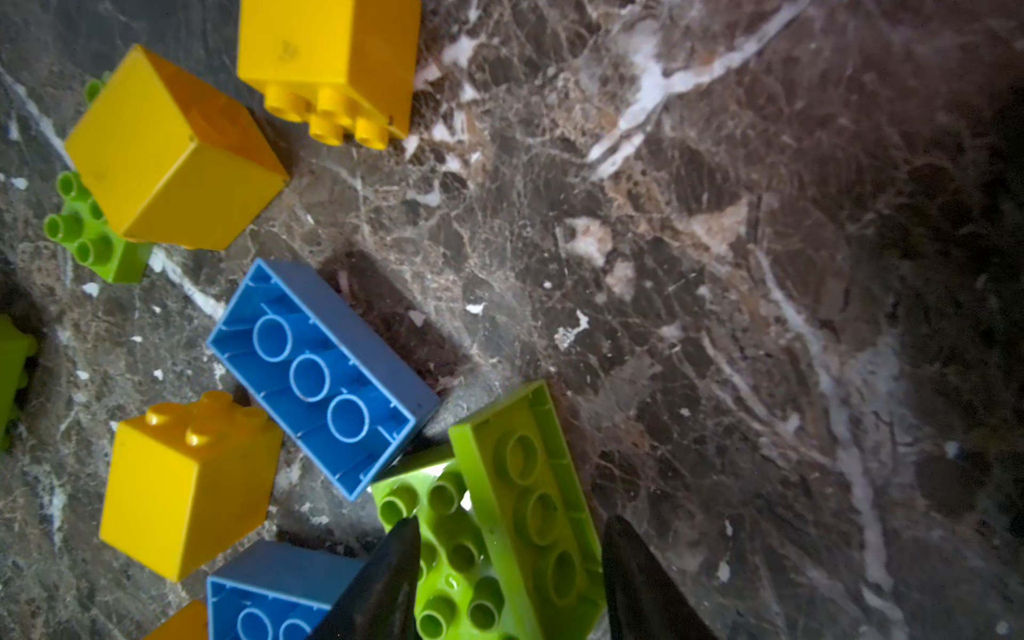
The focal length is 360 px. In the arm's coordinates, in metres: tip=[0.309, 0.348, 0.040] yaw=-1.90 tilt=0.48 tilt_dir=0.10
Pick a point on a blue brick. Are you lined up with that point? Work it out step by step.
Blue brick: at (328, 378)
Where the gripper would land: (504, 535)
Gap right in the picture ≈ -0.051 m
Gap up in the picture ≈ 0.038 m
Picture right, in the arm's axes = (cos(yaw), sin(yaw)) = (cos(-1.90), sin(-1.90)) = (-0.323, -0.946)
Picture up, in the arm's axes = (-sin(yaw), cos(yaw)) = (0.946, -0.323)
Move = gap right × picture right + gap up × picture up = -0.051 × (-0.323, -0.946) + 0.038 × (0.946, -0.323) = (0.052, 0.036) m
Target = tip + move = (0.309, 0.348) + (0.052, 0.036) = (0.361, 0.384) m
Length of the move = √(0.052² + 0.036²) = 0.063 m
Lined up (within 0.02 m)? 0.063 ≥ 0.02, so no
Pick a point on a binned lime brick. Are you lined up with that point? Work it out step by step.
Binned lime brick: at (510, 447)
Where the gripper would land: (504, 535)
Gap right in the picture ≈ 0.001 m
Gap up in the picture ≈ 0.022 m
Picture right, in the arm's axes = (cos(yaw), sin(yaw)) = (cos(-1.90), sin(-1.90)) = (-0.323, -0.946)
Picture up, in the arm's axes = (-sin(yaw), cos(yaw)) = (0.946, -0.323)
Move = gap right × picture right + gap up × picture up = 0.001 × (-0.323, -0.946) + 0.022 × (0.946, -0.323) = (0.020, -0.008) m
Target = tip + move = (0.309, 0.348) + (0.020, -0.008) = (0.329, 0.340) m
Length of the move = √(0.020² + (-0.008)²) = 0.022 m
Lined up (within 0.02 m)? 0.022 ≥ 0.02, so no
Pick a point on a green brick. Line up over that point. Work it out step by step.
Green brick: at (90, 245)
Where the gripper would land: (504, 535)
Gap right in the picture ≈ -0.151 m
Gap up in the picture ≈ 0.078 m
Picture right, in the arm's axes = (cos(yaw), sin(yaw)) = (cos(-1.90), sin(-1.90)) = (-0.323, -0.946)
Picture up, in the arm's axes = (-sin(yaw), cos(yaw)) = (0.946, -0.323)
Move = gap right × picture right + gap up × picture up = -0.151 × (-0.323, -0.946) + 0.078 × (0.946, -0.323) = (0.123, 0.118) m
Target = tip + move = (0.309, 0.348) + (0.123, 0.118) = (0.432, 0.466) m
Length of the move = √(0.123² + 0.118²) = 0.170 m
Lined up before moving (within 0.02 m)? 0.170 ≥ 0.02, so no
